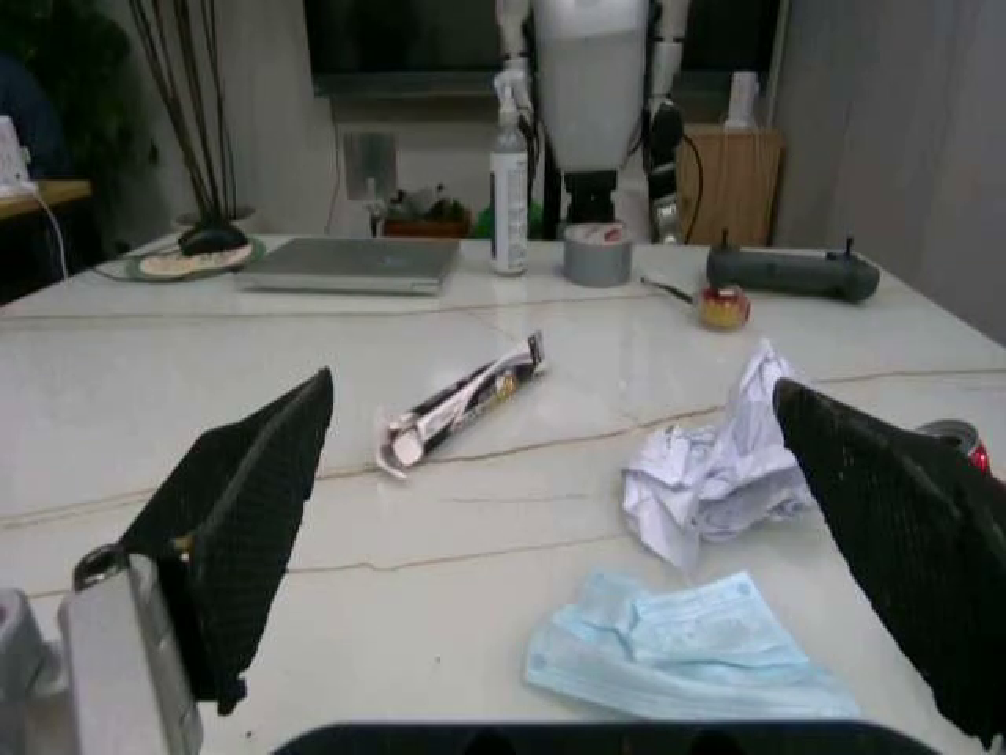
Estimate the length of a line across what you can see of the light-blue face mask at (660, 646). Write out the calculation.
Physical size ≈ 14.9 cm
Opposite edges: (530, 646), (796, 646)
Apparent size = 796 - 530 = 266 px
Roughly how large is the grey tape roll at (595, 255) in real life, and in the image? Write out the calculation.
Physical size ≈ 9.4 cm
Opposite edges: (565, 255), (631, 255)
Apparent size = 631 - 565 = 66 px
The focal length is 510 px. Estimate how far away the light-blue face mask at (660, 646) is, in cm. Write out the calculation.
Depth = focal length × physical size / apparent size = 510 × 14.9 / 266 = 28.6 cm
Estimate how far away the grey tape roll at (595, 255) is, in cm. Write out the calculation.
Depth = focal length × physical size / apparent size = 510 × 9.4 / 66 = 72.6 cm
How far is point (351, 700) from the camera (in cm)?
26.3
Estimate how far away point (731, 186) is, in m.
2.103
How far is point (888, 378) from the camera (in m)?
0.520
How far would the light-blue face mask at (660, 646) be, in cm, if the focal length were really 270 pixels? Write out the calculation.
Depth = focal length × physical size / apparent size = 270 × 14.9 / 266 = 15.1 cm
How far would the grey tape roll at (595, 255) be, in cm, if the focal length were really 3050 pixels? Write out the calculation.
Depth = focal length × physical size / apparent size = 3050 × 9.4 / 66 = 434.4 cm
